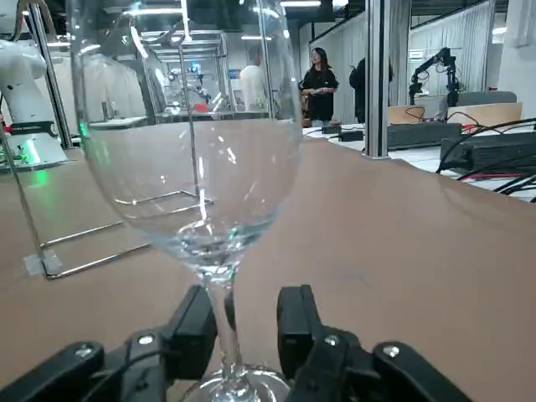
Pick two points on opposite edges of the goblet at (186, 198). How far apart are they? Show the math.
True span ≈ 6.0 cm
Opposite edges: (112, 205), (290, 190)
Apparent span = √((290 − 112)² + (205 − 190)²) = 179 px
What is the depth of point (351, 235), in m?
0.374
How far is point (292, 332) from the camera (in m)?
0.116
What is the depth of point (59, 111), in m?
1.587
